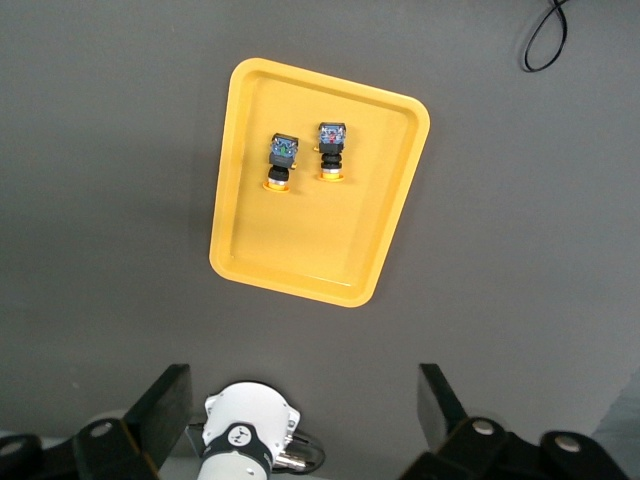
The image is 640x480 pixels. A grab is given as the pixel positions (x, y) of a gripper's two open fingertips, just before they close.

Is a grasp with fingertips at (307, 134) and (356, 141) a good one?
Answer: Yes

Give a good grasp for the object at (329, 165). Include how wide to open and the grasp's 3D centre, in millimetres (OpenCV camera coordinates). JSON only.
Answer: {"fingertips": [[313, 149], [350, 150]], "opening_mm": 53, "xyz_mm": [13, -129, 548]}

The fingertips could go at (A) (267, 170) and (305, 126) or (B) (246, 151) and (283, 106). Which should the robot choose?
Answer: A

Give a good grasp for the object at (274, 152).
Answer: [[265, 147], [305, 152]]

